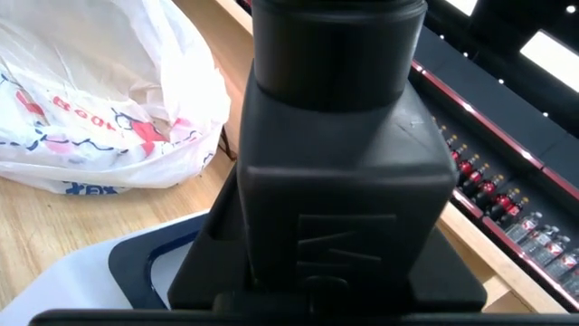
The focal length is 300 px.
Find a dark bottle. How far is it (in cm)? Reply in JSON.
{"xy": [487, 186], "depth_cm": 173.7}
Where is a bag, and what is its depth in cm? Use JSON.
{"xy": [115, 111], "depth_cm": 31.1}
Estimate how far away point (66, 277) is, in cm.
9.6
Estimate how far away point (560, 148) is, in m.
1.747
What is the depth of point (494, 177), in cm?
173.5
